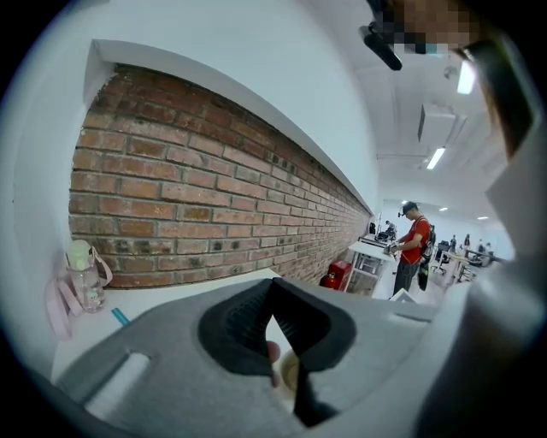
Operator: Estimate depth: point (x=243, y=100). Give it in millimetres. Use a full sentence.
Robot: Point (x=243, y=100) appears at a camera distance of 329 millimetres.
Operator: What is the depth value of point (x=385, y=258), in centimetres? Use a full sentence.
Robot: The estimated depth of point (x=385, y=258) from the camera is 117.4 centimetres.
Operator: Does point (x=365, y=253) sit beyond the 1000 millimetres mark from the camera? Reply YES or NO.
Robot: YES
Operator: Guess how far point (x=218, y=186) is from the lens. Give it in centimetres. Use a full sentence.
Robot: Measured from the camera, point (x=218, y=186) is 43.1 centimetres away.
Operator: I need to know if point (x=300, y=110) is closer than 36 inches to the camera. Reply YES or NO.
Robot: YES
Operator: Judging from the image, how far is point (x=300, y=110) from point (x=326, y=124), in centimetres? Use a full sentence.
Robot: A string stretched from point (x=300, y=110) to point (x=326, y=124) would measure 23.9 centimetres.
